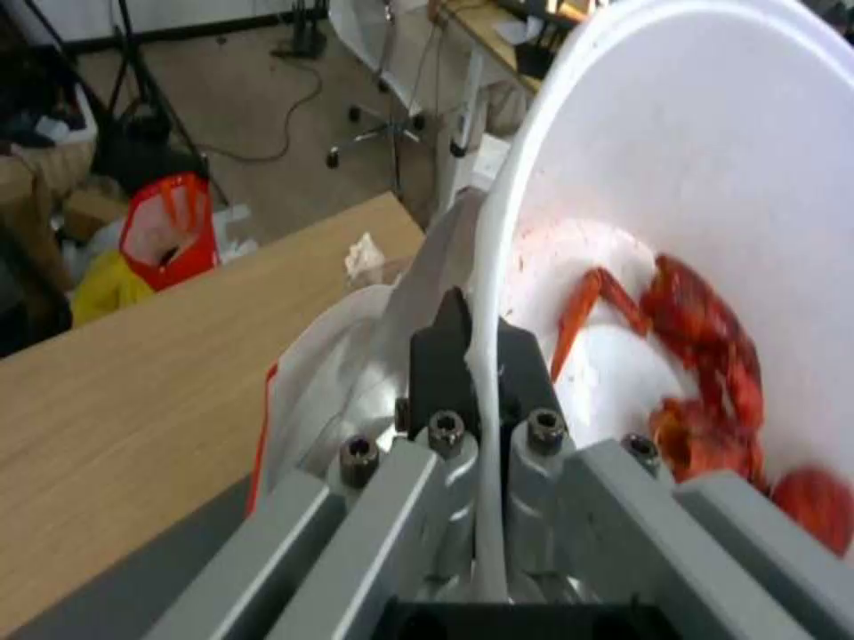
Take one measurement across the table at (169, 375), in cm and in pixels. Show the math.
True size ≈ 25.2 cm
Edges: (125, 310), (239, 477)
Size in pixels = √((239 - 125)² + (477 - 310)²) = 202 px
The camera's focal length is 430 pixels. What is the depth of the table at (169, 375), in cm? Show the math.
Depth = focal length · true size / size in pixels = 430 · 25.2 / 202 = 53.6 cm
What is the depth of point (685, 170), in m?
0.21
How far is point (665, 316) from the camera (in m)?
0.21
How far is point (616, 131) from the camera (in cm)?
19.0
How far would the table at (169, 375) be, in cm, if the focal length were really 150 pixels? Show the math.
Depth = focal length · true size / size in pixels = 150 · 25.2 / 202 = 18.7 cm
